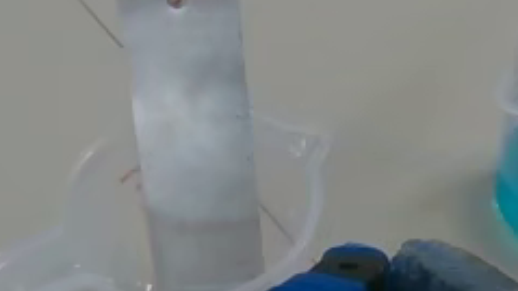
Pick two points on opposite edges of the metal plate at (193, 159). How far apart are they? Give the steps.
Physical span ≈ 4.4 cm
Opposite edges: (135, 134), (251, 119)
Apparent span = √((251 − 135)² + (134 − 119)²) = 117 px
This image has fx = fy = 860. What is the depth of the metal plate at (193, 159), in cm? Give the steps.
Distance from the camera = focal length × physical span ÷ apparent span = 860 × 4.4 ÷ 117 = 32.3 cm
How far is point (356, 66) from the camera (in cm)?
47.5
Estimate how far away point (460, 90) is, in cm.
46.5
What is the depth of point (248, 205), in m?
0.335
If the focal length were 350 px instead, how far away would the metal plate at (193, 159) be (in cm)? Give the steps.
Distance from the camera = focal length × physical span ÷ apparent span = 350 × 4.4 ÷ 117 = 13.2 cm
